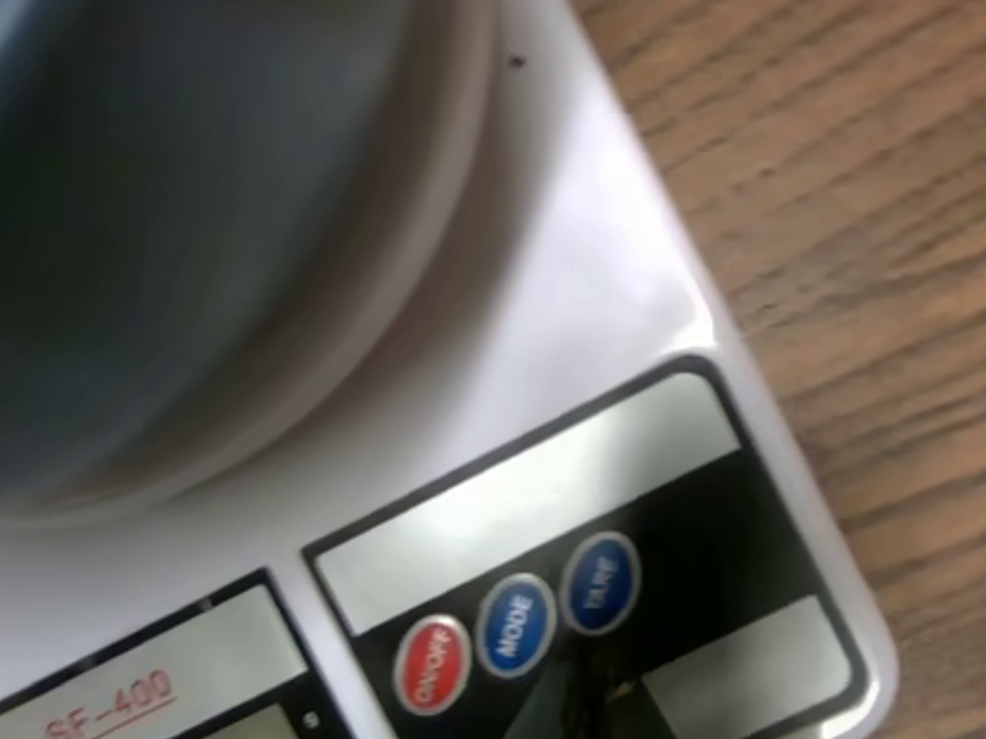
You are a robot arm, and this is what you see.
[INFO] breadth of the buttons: 1.1 cm
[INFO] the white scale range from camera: 11.2 cm
